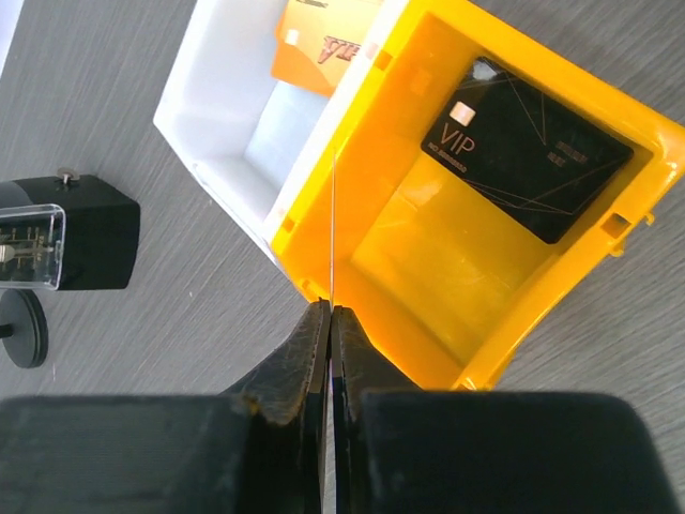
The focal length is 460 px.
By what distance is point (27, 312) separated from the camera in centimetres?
57.2

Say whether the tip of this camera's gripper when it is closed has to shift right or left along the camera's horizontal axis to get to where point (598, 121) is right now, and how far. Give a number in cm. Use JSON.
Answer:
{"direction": "right", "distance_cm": 9.4}

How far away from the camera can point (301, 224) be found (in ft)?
0.760

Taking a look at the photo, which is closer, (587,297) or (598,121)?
(598,121)

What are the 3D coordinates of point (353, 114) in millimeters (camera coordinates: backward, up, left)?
(-205, 63, -5)

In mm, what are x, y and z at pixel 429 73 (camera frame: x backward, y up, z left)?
(-213, 84, -40)

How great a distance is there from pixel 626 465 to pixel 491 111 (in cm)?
22.2

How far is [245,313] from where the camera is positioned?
373 mm

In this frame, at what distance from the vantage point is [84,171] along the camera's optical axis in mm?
487

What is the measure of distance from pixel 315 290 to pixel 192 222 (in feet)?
0.580

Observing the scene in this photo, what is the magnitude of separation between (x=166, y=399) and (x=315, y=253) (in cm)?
22.6

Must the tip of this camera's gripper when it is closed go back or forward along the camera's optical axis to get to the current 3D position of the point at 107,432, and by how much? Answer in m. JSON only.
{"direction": "back", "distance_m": 0.117}

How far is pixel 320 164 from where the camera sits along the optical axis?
0.219 meters

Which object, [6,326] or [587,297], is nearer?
[587,297]

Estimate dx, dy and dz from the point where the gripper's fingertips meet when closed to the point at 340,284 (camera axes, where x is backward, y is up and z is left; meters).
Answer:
(-0.133, 0.001, -0.003)

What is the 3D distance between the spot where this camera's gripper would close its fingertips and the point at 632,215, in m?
0.105

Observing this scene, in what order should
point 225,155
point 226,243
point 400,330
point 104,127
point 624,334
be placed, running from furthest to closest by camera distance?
point 104,127 > point 226,243 > point 225,155 > point 400,330 > point 624,334

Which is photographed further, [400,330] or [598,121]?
[400,330]

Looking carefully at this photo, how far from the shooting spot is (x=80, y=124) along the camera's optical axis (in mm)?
481

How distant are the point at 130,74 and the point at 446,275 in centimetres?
35.0

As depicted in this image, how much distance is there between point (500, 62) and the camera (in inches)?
7.21

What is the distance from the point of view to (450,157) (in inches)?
9.55

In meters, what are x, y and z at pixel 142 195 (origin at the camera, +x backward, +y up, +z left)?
(-0.434, 0.058, 0.188)

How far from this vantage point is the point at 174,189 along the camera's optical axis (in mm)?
406

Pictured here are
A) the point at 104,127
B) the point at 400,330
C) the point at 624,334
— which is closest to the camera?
the point at 624,334

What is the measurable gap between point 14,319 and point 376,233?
1.790 feet

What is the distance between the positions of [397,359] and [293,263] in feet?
0.251
